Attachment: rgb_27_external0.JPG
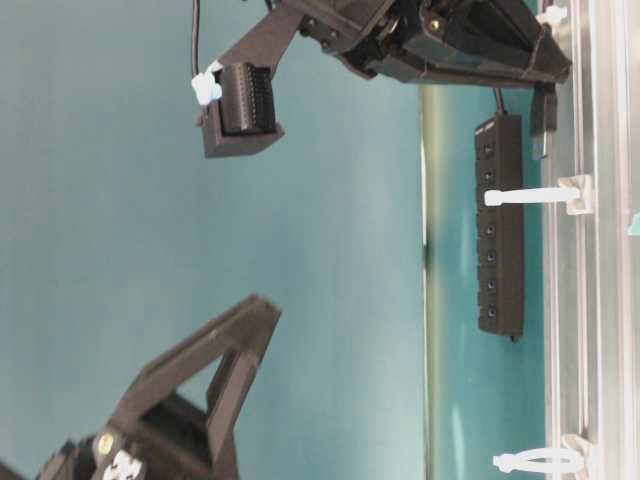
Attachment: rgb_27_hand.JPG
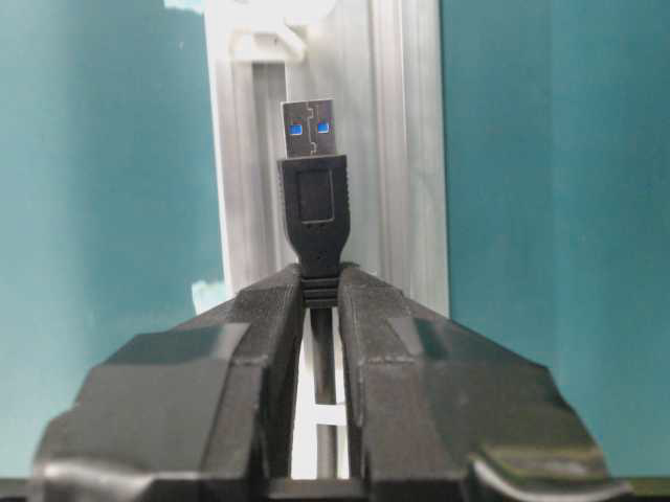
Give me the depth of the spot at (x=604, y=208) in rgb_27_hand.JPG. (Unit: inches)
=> 8.6 inches from the camera.
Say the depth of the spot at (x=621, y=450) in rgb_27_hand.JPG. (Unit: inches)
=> Looks like 8.9 inches.
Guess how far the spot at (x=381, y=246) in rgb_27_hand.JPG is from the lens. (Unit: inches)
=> Estimated at 7.7 inches.
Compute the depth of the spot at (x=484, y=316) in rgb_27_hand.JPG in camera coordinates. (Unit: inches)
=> I'd say 8.5 inches.
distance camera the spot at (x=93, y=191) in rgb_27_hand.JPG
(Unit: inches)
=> Around 7.8 inches.
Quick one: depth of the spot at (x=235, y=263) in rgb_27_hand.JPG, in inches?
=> 7.4 inches, roughly.
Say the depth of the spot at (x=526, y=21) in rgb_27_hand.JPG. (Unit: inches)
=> Its depth is about 8.2 inches.
